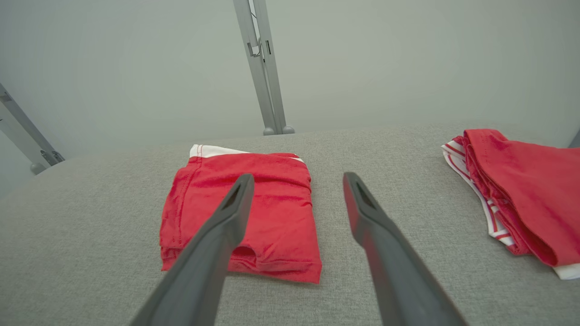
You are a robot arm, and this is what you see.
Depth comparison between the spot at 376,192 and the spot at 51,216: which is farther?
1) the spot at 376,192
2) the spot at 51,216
2
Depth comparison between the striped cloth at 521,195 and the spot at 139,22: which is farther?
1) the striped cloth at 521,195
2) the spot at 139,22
2
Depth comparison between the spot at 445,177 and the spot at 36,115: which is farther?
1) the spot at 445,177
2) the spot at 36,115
2
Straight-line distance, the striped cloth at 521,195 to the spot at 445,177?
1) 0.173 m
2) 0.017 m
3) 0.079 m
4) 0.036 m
3
